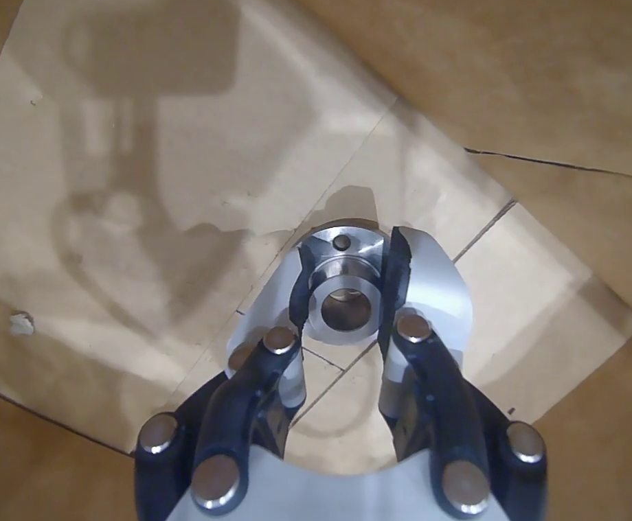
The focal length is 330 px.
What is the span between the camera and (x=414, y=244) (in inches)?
4.15

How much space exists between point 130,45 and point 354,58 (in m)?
0.067

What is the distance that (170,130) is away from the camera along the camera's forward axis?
0.362 ft

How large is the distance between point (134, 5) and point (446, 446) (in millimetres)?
138

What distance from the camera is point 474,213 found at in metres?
0.118

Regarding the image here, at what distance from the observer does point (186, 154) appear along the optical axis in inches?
4.46

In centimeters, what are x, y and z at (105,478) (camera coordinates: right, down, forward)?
(-10.3, 10.6, 16.4)

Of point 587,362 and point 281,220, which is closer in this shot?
point 281,220

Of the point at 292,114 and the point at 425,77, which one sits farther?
the point at 292,114

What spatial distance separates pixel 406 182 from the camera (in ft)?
0.374

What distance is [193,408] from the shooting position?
79mm

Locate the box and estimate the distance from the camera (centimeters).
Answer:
[129, 182], 11.8 centimeters

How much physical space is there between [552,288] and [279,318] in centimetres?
11.7

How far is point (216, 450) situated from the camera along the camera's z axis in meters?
0.064

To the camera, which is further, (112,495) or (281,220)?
(112,495)

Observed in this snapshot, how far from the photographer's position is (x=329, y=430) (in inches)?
6.61

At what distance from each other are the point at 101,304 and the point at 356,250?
104mm

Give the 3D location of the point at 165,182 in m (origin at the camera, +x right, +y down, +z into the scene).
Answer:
(-0.052, -0.027, 0.117)
